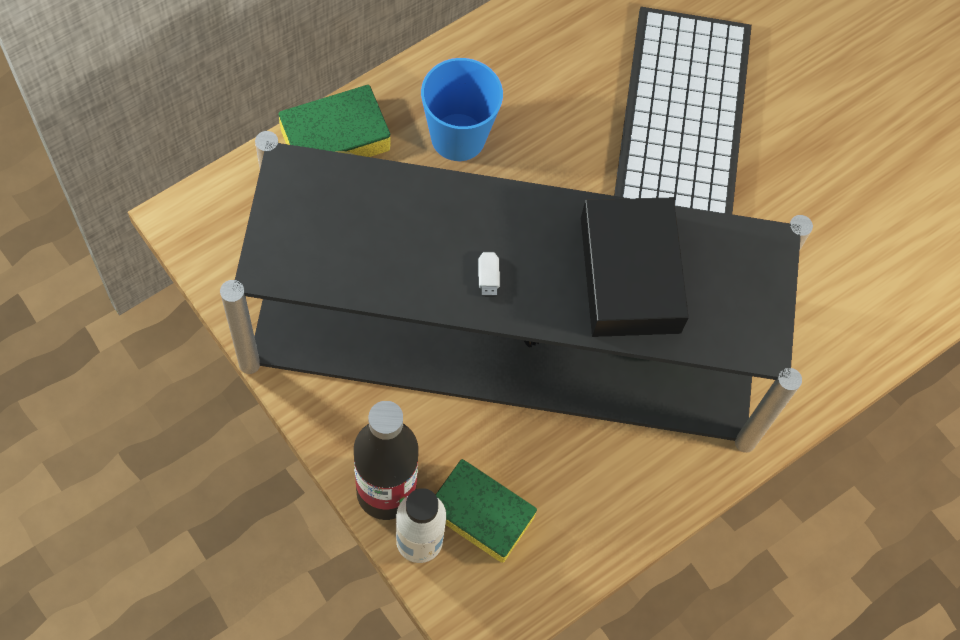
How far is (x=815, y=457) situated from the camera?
7.698 feet

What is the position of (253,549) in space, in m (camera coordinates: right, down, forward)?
(-0.335, 0.339, 2.243)

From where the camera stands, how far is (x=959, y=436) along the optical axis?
2.37m

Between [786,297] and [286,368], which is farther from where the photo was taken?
[286,368]

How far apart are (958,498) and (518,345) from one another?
3.449 ft

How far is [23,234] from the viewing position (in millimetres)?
2415

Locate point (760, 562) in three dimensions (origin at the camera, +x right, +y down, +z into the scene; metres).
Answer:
(0.421, 0.364, 2.278)

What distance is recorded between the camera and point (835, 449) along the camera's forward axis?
7.721ft

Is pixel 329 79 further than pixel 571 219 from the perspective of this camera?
Yes

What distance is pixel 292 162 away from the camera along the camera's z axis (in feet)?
4.75

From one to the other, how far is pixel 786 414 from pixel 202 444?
103.5 cm

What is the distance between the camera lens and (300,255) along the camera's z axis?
4.631 feet

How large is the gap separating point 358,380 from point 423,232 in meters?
0.21

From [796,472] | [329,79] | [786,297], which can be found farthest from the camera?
[796,472]

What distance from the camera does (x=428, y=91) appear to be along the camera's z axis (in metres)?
1.62

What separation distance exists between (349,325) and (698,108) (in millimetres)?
465

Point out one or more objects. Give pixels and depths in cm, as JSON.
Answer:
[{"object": "box", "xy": [633, 267], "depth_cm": 138.2}, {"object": "keyboard", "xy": [684, 110], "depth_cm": 169.9}]

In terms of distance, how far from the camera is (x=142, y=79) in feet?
6.17
